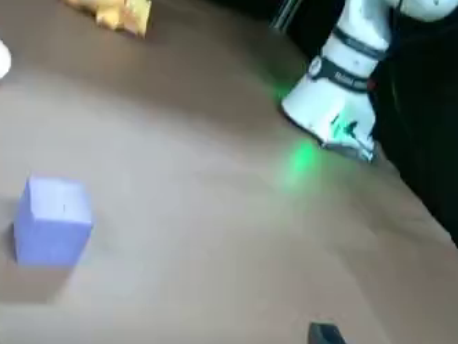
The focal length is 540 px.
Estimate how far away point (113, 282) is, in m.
0.554
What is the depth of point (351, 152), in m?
1.106
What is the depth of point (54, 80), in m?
0.838
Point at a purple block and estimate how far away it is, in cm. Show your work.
Position in the image: (55, 218)
Opposite edges: (51, 264), (55, 178)
Apparent size = sqrt((55 - 51)^2 + (264 - 178)^2) = 86 px
Real size ≈ 8.5 cm
Distance from the camera = focal length * real size / apparent size = 540 * 8.5 / 86 = 53.4 cm
